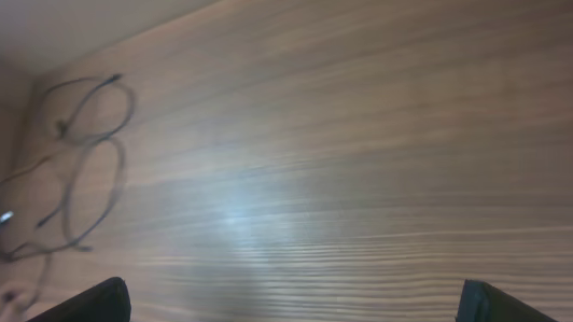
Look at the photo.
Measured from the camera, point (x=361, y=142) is 492 millimetres away.
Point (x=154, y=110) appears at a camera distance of 721 millimetres.
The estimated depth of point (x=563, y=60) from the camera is 404 millimetres.
